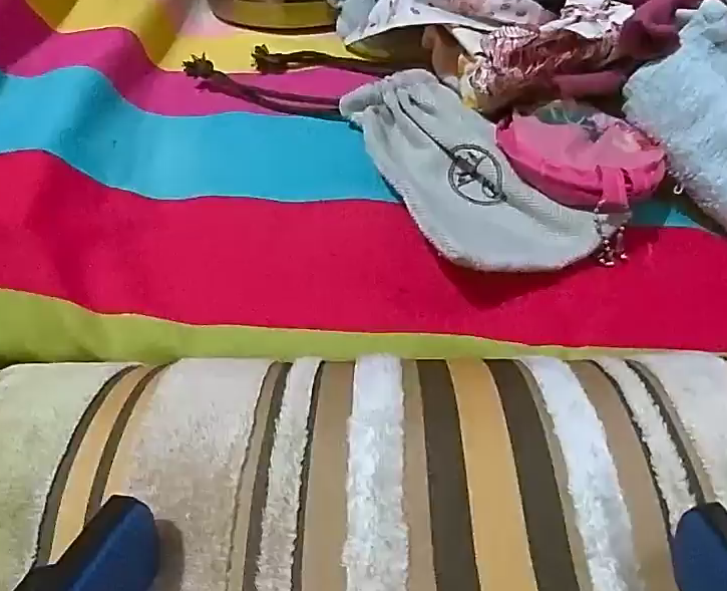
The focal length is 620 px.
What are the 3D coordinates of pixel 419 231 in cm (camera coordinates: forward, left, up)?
(24.7, -2.2, 2.6)

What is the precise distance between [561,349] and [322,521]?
132mm

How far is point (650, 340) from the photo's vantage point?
0.22 m

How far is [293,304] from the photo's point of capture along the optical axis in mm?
226

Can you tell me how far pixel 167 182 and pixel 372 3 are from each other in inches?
6.17

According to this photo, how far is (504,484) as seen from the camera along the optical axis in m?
0.12

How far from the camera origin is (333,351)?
21.3 centimetres

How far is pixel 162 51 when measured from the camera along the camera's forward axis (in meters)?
0.34

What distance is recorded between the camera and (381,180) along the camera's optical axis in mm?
267

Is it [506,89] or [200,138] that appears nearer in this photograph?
[506,89]

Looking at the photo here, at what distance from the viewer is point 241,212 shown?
257 mm

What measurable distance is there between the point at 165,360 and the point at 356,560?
5.11 inches

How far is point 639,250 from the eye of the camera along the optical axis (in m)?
0.24

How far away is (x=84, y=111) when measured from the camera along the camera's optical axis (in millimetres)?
270

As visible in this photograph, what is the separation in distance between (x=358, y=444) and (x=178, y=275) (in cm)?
13.4

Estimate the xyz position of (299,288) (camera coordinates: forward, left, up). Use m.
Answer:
(0.231, 0.024, 0.003)

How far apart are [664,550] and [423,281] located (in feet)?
0.48

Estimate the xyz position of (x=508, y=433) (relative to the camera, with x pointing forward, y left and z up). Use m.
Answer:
(0.129, -0.031, -0.030)

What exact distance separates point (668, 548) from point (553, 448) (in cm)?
3.3

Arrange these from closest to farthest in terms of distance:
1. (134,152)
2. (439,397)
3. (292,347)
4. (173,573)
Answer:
(173,573) → (439,397) → (292,347) → (134,152)

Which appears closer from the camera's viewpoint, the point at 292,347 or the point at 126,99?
the point at 292,347

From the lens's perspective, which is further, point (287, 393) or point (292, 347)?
point (292, 347)

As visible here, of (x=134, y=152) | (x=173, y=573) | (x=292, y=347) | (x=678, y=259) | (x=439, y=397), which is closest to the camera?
(x=173, y=573)
